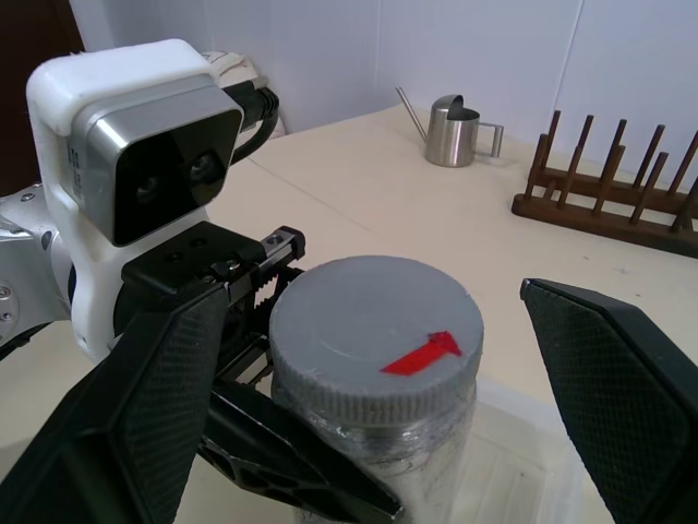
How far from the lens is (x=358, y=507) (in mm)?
98

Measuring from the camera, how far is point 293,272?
0.159m

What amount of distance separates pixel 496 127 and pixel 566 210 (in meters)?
0.180

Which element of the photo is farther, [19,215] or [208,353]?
[19,215]

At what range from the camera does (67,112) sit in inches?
3.88

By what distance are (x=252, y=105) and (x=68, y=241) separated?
0.237ft

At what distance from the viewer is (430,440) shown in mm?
96

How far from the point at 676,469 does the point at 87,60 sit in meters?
0.139

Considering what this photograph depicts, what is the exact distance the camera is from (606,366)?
0.073 meters

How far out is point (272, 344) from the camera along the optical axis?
0.098 metres

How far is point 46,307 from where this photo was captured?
0.592 ft

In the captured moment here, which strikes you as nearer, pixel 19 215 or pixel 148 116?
pixel 148 116

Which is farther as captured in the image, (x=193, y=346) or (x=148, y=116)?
(x=148, y=116)

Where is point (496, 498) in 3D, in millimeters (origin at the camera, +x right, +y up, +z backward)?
(84, -132, -238)

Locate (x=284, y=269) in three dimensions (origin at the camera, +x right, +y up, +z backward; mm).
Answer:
(-22, -4, -161)

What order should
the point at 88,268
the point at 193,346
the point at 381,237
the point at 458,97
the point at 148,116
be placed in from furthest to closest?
the point at 458,97, the point at 381,237, the point at 88,268, the point at 148,116, the point at 193,346

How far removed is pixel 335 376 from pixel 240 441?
0.113 feet

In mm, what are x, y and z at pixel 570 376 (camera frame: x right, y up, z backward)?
(44, -23, -84)

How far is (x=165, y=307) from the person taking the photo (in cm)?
8.1

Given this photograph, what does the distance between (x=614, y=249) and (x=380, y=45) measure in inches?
22.83

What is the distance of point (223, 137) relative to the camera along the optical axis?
124 millimetres

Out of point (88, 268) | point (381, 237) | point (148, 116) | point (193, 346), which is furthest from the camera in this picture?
point (381, 237)

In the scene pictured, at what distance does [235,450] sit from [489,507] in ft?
0.619
